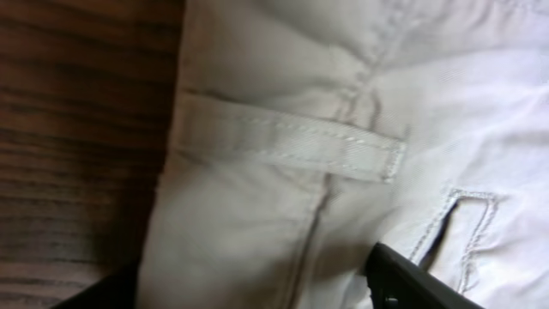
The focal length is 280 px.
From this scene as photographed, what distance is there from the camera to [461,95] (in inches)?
3.59

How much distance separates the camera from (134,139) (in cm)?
8.3

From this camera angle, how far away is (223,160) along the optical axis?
74mm

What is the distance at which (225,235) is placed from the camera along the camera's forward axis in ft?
0.253

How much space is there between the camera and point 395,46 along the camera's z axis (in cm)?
8.1

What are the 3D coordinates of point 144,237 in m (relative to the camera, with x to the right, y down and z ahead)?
(-0.043, 0.027, 0.092)

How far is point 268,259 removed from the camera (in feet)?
0.272

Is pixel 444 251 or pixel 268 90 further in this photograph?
pixel 444 251

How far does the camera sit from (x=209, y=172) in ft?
0.243

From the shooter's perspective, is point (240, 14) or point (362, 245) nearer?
point (240, 14)

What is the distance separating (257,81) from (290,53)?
11mm

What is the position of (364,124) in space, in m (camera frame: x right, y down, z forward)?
(0.027, -0.009, 0.084)

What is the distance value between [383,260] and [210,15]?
8.3cm

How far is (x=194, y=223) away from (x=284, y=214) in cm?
2.5

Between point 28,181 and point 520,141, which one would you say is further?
point 520,141

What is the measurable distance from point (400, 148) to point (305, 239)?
0.041 metres

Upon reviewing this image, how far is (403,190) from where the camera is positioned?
3.62 inches

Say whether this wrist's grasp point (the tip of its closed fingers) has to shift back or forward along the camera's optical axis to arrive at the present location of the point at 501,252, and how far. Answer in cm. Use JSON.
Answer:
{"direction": "forward", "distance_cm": 1.9}

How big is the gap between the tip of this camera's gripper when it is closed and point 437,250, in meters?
0.064

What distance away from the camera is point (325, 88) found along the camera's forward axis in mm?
78

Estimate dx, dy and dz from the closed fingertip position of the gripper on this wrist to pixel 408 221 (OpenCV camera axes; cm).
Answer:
(4.7, -1.1, 0.1)

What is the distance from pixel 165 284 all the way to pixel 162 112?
4.9cm

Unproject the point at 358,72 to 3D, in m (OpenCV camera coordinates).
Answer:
(0.024, -0.024, 0.080)

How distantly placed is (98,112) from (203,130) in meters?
0.032

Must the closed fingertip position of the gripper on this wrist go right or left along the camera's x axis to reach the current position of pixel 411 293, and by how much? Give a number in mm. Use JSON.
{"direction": "right", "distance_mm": 34}
